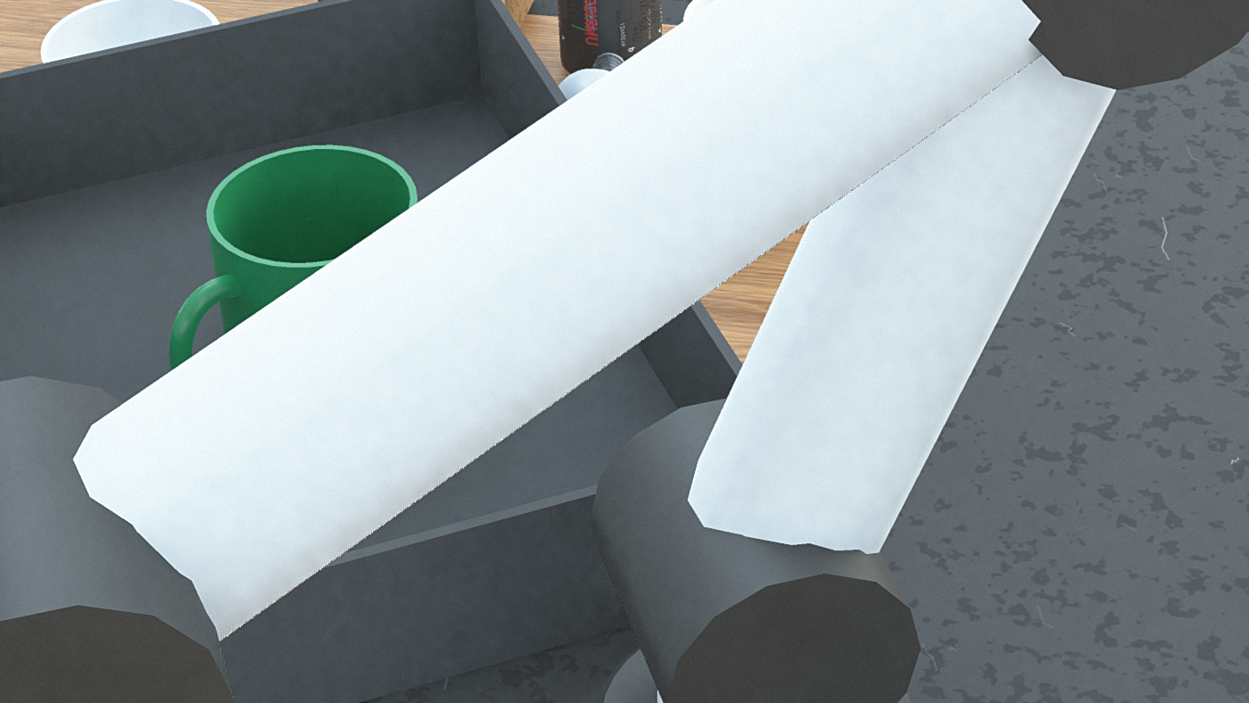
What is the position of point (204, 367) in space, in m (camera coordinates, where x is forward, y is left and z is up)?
(0.851, 0.119, -0.004)

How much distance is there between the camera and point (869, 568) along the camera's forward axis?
3.420 ft

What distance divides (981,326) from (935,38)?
142 mm

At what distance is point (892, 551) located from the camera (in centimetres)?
125.7

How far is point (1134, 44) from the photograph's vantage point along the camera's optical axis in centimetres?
92.8

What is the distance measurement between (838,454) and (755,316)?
369mm

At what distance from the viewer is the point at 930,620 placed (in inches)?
48.15

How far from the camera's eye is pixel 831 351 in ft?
3.299

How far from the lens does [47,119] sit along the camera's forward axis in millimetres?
1452

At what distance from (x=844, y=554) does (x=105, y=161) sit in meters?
0.571

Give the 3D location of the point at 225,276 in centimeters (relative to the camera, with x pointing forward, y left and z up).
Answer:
(127.8, 17.0, 3.2)

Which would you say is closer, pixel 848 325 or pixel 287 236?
pixel 848 325

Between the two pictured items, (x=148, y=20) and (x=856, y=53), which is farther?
(x=148, y=20)

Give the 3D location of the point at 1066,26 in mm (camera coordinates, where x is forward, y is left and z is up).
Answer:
(917, -135, 99)

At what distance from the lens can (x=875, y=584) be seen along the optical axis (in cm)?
103.8

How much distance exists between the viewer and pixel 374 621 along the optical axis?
1.173 meters

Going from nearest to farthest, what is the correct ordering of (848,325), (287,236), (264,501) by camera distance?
(264,501)
(848,325)
(287,236)

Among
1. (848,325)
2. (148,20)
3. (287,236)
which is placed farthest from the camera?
(148,20)

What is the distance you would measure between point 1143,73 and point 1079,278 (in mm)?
470

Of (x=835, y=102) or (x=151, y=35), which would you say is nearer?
(x=835, y=102)

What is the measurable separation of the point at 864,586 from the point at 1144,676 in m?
0.205

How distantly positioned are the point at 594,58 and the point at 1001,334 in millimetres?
282

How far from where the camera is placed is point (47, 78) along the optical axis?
1.439 m
